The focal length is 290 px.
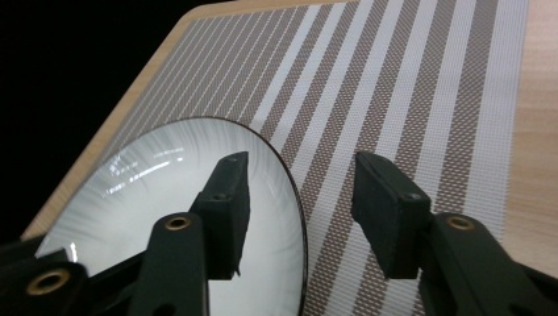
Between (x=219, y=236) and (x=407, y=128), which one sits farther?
(x=407, y=128)

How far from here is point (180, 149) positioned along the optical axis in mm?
194

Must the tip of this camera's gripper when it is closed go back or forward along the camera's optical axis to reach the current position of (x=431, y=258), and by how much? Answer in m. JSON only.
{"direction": "back", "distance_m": 0.043}

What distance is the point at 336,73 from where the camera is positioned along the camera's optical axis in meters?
0.197

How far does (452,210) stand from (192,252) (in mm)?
120

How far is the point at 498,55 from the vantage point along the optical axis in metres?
0.157

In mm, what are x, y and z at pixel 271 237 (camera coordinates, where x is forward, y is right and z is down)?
(155, -4, 43)

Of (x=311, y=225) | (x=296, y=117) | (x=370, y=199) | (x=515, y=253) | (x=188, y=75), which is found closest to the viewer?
(x=370, y=199)

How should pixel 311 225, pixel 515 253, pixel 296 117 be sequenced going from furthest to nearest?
1. pixel 296 117
2. pixel 311 225
3. pixel 515 253

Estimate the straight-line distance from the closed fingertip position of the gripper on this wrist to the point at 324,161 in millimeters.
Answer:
58

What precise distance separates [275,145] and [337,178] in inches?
1.91

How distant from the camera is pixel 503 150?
0.132 meters

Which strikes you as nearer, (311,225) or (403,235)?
(403,235)

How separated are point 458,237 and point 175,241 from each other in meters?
0.062

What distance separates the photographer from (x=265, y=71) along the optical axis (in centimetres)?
22.7

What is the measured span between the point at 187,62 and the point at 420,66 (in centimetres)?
21.0

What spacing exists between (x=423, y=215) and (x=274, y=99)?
0.154m

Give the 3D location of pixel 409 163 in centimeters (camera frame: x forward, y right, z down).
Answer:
(14.7, 6.8, 0.3)

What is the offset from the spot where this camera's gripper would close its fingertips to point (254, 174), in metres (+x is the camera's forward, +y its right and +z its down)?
(0.056, -0.023, 0.003)

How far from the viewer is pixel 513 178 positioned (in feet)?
0.412

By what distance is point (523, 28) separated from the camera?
15.9 cm

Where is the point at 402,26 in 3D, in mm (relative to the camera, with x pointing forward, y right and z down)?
(195, 85, -89)

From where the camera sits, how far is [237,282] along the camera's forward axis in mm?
152

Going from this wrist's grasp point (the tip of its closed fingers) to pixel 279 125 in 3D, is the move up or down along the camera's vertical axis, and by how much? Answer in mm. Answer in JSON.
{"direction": "up", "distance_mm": 28}

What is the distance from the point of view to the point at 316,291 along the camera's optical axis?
5.29 inches

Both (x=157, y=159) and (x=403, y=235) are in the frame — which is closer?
(x=403, y=235)

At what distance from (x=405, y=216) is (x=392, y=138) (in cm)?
9.5
